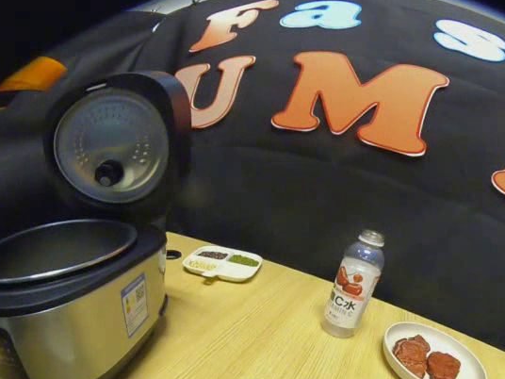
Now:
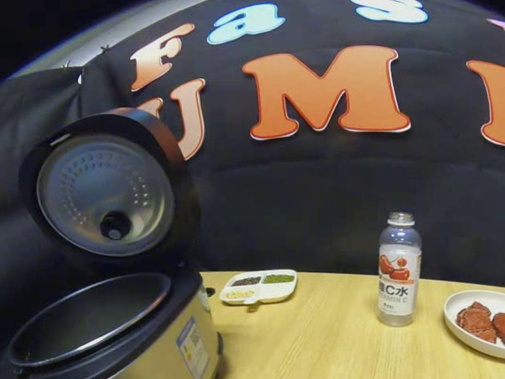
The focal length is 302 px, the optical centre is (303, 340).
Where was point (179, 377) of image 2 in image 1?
[112, 326]
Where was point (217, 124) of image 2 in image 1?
[245, 102]
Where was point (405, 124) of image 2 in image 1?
[419, 150]
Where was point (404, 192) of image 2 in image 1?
[388, 214]
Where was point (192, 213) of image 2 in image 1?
[178, 180]
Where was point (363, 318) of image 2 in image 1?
[307, 319]
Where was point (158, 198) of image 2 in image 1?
[155, 158]
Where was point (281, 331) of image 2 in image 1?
[226, 310]
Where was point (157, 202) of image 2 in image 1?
[153, 162]
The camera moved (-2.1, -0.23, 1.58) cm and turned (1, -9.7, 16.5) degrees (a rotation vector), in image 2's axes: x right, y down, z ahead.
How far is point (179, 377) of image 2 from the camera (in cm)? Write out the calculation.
Same point in image 1: (112, 326)
Lens distortion: too large to triangulate
Estimated depth ≈ 24.6 cm
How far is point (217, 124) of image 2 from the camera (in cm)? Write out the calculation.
Same point in image 1: (245, 102)
Lens distortion: too large to triangulate
Estimated depth ≈ 49.6 cm
